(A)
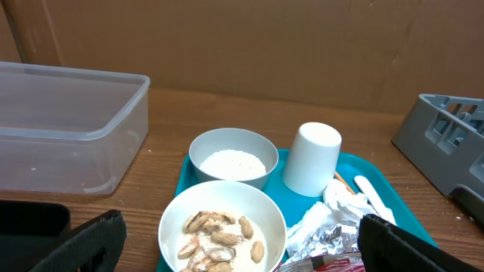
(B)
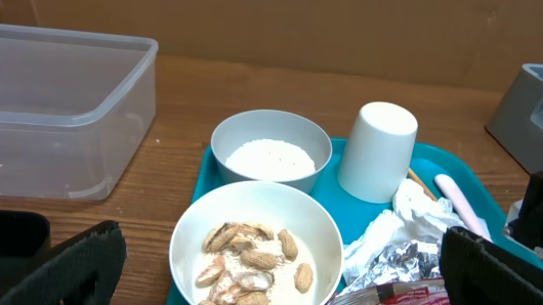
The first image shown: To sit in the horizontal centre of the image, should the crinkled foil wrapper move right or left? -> left
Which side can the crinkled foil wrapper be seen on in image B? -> right
